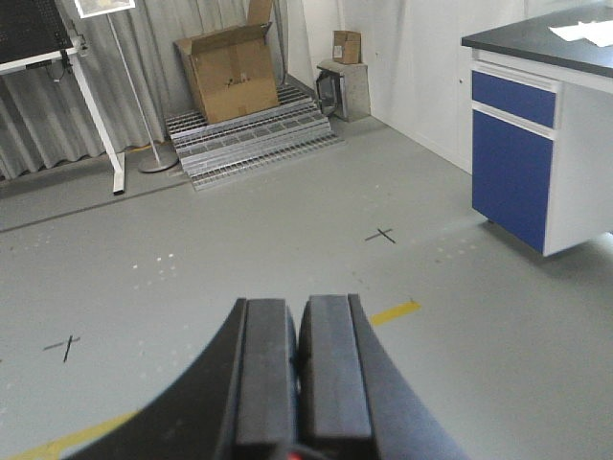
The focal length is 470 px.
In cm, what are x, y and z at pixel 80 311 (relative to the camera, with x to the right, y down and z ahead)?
(-85.7, 41.2, 189.7)

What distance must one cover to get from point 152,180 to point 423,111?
1.655m

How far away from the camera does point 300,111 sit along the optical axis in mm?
3092

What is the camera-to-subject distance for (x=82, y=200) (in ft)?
9.263

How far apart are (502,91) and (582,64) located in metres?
0.342

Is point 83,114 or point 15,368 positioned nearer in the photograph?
point 15,368

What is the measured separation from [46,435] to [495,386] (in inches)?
51.01

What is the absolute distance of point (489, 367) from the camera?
1.348 metres

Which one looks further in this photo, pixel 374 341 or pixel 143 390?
pixel 143 390

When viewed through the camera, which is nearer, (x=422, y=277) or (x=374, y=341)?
(x=374, y=341)

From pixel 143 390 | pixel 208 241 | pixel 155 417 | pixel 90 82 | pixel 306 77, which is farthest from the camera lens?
pixel 306 77

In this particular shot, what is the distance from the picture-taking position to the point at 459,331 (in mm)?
1483

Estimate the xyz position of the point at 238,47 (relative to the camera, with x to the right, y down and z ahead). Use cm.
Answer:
(-34.7, -96.6, 284.0)

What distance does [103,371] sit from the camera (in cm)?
159.2

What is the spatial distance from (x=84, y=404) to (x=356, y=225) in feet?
4.062

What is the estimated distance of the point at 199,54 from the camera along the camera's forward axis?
2791 mm

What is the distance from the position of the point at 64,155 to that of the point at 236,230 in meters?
1.763

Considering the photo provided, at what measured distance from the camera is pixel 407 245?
1.910 metres

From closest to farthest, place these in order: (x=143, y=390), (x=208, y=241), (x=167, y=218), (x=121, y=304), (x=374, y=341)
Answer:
1. (x=374, y=341)
2. (x=143, y=390)
3. (x=121, y=304)
4. (x=208, y=241)
5. (x=167, y=218)

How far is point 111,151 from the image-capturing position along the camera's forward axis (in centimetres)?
298.0

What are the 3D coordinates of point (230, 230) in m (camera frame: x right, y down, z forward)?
(-0.313, 0.104, 2.251)

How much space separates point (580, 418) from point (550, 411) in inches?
2.69

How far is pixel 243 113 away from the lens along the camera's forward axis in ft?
9.985
